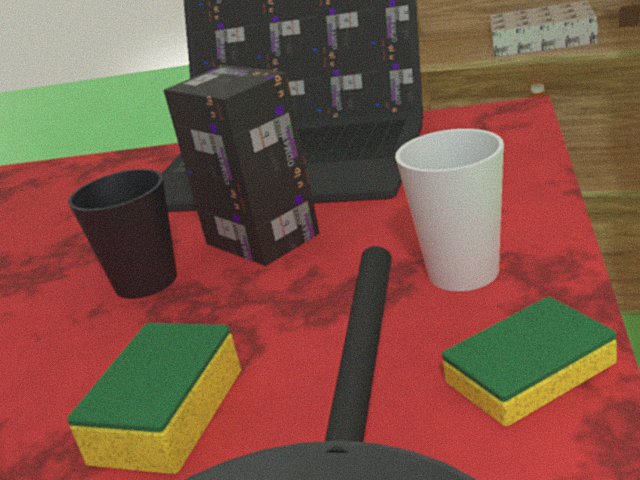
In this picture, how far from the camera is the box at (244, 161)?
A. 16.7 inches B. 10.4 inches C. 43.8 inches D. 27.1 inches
D
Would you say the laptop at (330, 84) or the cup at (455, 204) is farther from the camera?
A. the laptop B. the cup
A
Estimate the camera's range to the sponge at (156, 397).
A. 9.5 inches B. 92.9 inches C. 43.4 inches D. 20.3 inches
D
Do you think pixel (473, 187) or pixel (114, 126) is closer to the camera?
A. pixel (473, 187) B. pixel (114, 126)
A
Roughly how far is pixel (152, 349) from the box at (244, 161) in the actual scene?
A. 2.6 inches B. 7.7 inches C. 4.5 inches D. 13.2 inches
B
